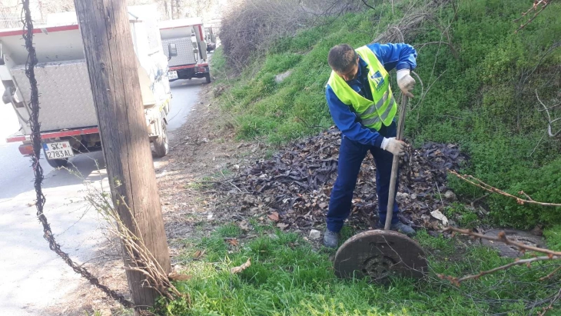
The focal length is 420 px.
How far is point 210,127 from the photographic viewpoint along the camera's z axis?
9953 mm

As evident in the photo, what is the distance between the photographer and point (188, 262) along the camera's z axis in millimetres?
3934

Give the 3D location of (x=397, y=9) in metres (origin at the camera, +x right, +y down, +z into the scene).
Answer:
(2.53, -3.20, 9.08)

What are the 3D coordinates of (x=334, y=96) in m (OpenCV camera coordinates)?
(0.48, -0.55, 3.73)

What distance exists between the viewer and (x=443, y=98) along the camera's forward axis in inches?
253

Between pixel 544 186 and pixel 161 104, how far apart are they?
6917 mm

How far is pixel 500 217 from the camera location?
4.53 metres

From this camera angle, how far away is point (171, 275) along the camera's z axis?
333 centimetres

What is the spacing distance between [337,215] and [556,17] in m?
4.54

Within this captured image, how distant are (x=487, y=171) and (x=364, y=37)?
521 centimetres

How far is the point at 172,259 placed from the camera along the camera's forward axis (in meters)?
4.05

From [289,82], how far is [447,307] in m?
7.99

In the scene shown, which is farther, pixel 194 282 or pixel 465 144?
pixel 465 144

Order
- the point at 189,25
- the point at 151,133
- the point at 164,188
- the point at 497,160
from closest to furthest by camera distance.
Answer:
the point at 497,160
the point at 164,188
the point at 151,133
the point at 189,25

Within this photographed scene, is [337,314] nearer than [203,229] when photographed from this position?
Yes

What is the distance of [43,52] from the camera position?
22.8 feet

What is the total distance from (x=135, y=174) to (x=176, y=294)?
3.26 feet

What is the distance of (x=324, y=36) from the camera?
1251 cm

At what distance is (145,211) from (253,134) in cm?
532

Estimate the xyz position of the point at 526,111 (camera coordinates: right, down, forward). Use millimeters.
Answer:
(3271, -614, 5598)

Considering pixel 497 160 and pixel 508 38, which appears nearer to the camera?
pixel 497 160

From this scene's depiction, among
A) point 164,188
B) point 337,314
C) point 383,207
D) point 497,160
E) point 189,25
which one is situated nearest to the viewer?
point 337,314

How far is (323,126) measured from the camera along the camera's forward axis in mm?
7277
